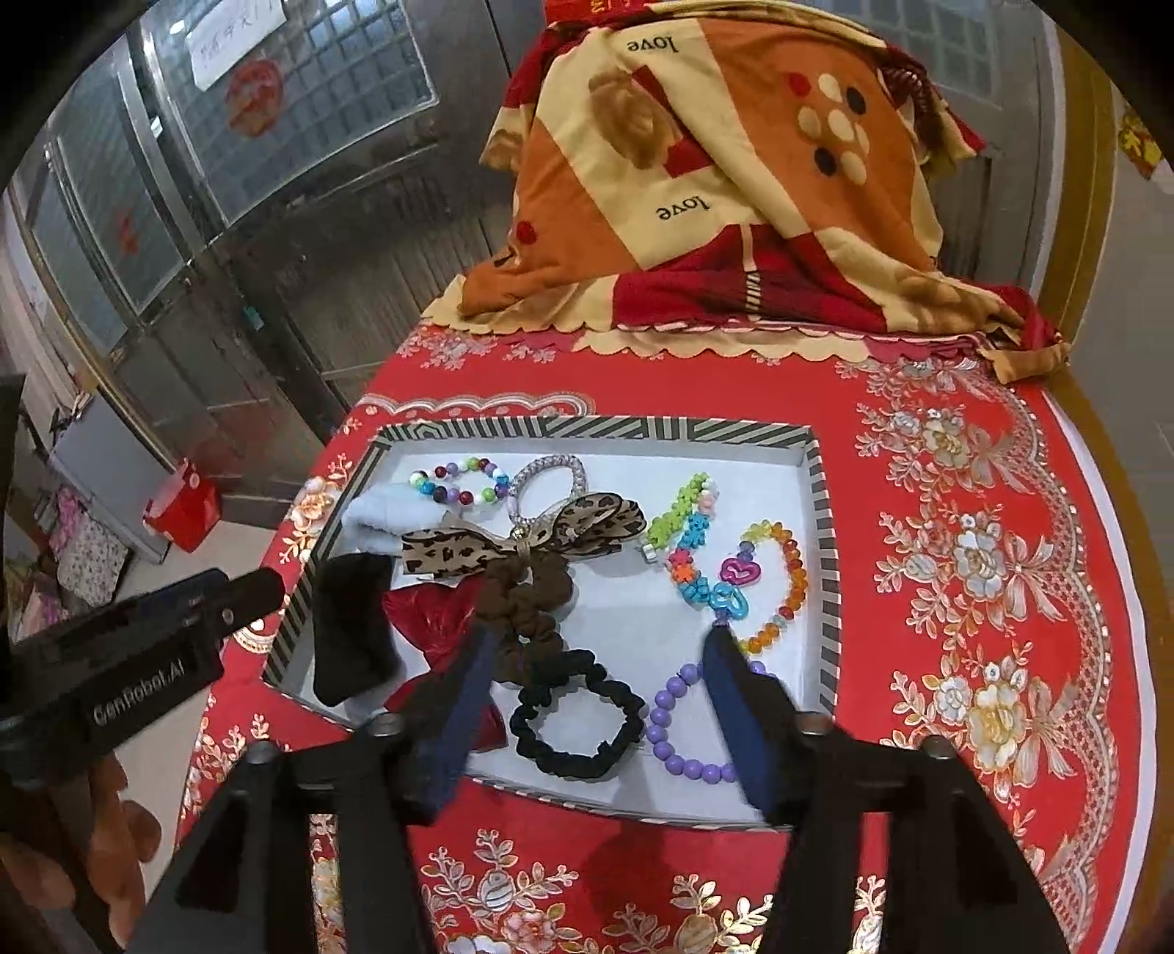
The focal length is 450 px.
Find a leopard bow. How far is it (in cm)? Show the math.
Position in the image: (593, 525)
Opposite edges: (403, 551), (643, 517)
Size in the image = √((643 − 403)² + (551 − 517)²) = 242 px
Actual size ≈ 13.7 cm
Depth = focal length × actual size ÷ size in the image = 450 × 13.7 ÷ 242 = 25.5 cm
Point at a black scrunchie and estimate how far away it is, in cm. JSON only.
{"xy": [552, 674], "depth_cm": 22.0}
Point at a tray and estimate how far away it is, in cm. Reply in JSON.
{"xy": [625, 614], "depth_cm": 24.9}
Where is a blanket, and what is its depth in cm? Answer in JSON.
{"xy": [715, 166], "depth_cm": 36.4}
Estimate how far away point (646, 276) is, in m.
0.405
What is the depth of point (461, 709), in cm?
8.5
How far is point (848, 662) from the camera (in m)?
0.209
